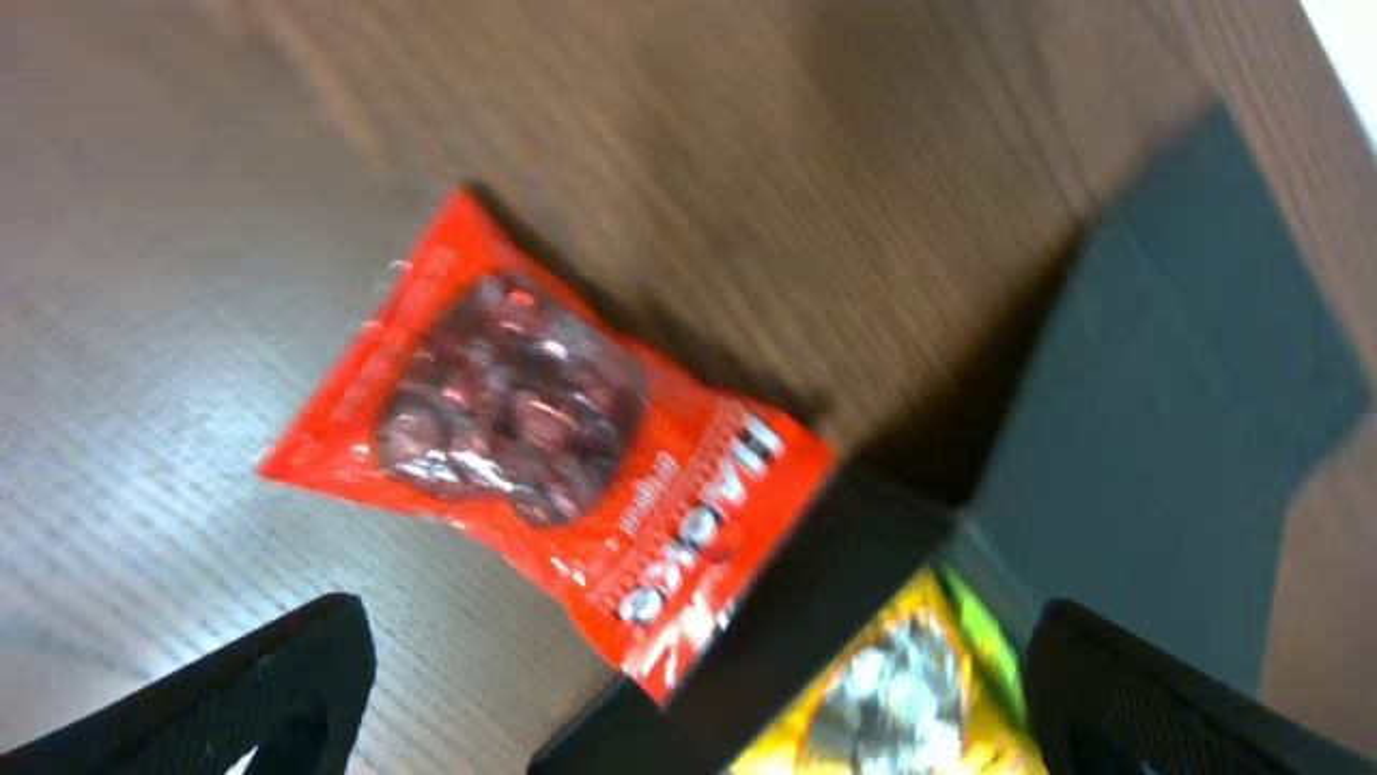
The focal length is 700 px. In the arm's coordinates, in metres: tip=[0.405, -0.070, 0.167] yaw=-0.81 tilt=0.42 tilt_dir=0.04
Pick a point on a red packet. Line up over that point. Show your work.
Red packet: pixel (500, 420)
Where the gripper would land: (568, 430)
Gap right in the image ≈ -0.021 m
Gap up in the image ≈ 0.004 m
Image right, in the arm's axes = (cos(yaw), sin(yaw)) = (cos(-0.81), sin(-0.81)) = (0.689, -0.724)
Image up, in the arm's axes = (-sin(yaw), cos(yaw)) = (0.724, 0.689)
Move = gap right × image right + gap up × image up = -0.021 × (0.689, -0.724) + 0.004 × (0.724, 0.689) = (-0.012, 0.018) m
New position = tip + move = (0.405, -0.070) + (-0.012, 0.018) = (0.393, -0.052) m
Length of the move = √((-0.012)² + 0.018²) = 0.022 m
Already lined up (within 0.02 m)? 0.022 ≥ 0.02, so no
